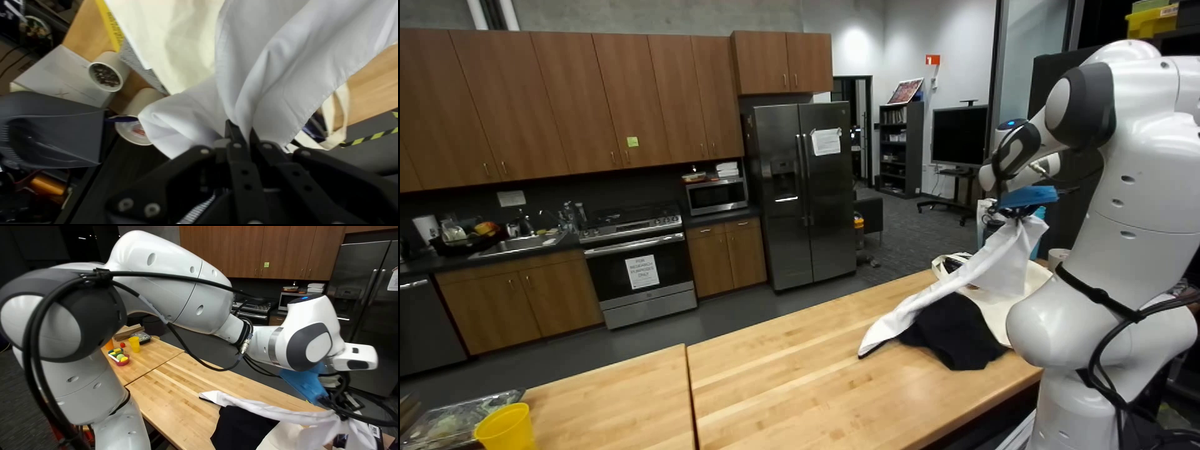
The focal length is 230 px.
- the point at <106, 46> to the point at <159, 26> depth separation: 3.6 inches.
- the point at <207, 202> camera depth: 4.8 inches.
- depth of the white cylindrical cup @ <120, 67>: 19.1 inches.
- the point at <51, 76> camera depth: 18.6 inches.
